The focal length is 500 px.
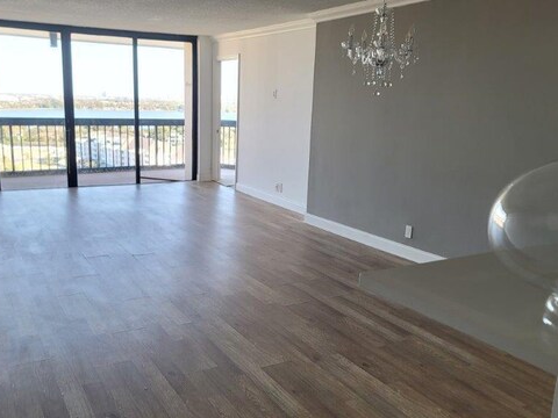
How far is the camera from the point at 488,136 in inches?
158

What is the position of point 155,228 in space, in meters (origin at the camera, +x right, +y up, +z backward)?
(-1.38, -0.21, -5.51)

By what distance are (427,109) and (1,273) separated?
3.83 metres

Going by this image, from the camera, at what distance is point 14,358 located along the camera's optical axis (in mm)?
2645

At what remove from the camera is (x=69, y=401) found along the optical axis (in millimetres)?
2307

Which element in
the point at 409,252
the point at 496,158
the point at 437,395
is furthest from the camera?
the point at 409,252

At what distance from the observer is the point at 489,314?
3.35 ft

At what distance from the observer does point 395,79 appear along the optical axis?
15.5 ft

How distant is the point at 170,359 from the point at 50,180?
6.40 metres

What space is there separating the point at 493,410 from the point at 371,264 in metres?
2.21

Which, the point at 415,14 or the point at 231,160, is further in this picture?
the point at 231,160

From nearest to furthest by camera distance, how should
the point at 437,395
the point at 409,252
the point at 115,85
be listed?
the point at 437,395, the point at 409,252, the point at 115,85

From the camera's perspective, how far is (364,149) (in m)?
5.20

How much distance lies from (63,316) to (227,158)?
7.05m

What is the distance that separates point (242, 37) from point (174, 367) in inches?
228

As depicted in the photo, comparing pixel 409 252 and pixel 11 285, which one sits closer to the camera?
pixel 11 285

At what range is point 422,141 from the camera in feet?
15.0

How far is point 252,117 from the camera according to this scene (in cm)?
730

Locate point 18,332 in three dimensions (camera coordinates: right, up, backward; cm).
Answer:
(-158, -75, -293)

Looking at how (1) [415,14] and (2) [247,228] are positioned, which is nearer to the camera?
(1) [415,14]

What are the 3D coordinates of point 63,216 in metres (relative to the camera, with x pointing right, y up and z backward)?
(-2.57, -0.09, -5.82)

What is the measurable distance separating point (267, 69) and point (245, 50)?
71cm

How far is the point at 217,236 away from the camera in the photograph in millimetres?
5308
